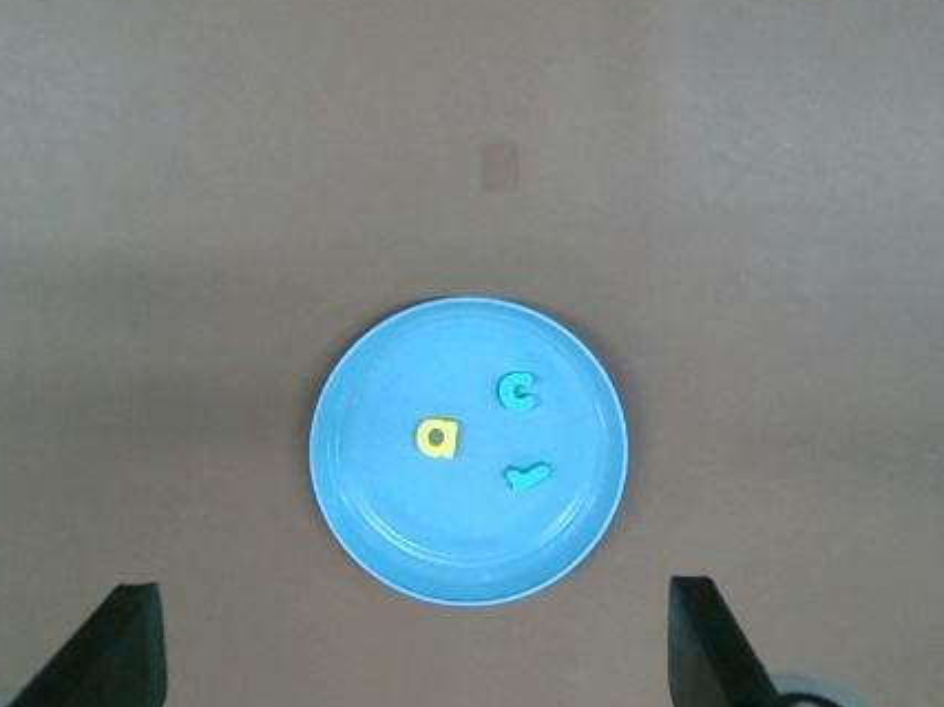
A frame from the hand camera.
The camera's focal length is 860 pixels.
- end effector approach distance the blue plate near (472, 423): 38.2 centimetres
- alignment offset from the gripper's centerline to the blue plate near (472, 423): 0.7 centimetres to the right, 6.5 centimetres down
